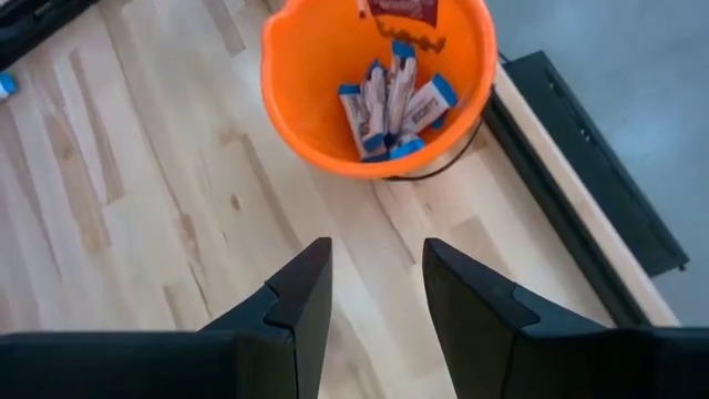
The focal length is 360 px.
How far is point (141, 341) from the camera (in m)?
0.034
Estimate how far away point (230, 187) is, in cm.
41.7
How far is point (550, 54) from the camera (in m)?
1.157
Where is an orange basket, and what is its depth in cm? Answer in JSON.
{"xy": [326, 34], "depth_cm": 31.1}
